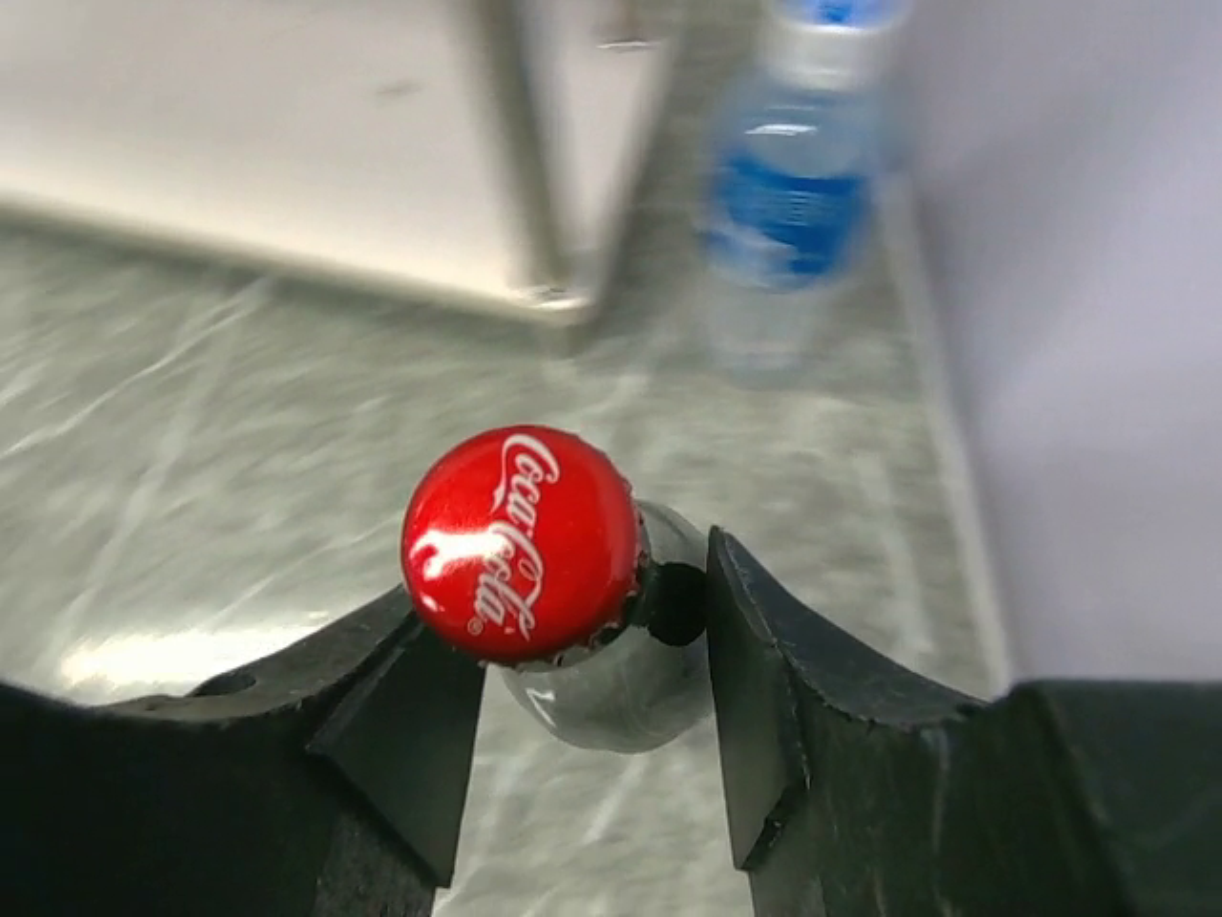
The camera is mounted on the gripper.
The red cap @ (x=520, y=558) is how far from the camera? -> 8.5 cm
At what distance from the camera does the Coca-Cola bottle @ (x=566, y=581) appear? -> 8.6 cm
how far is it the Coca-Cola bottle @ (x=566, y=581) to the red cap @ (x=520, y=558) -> 0.6 cm
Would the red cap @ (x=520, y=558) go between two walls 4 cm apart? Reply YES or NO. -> YES
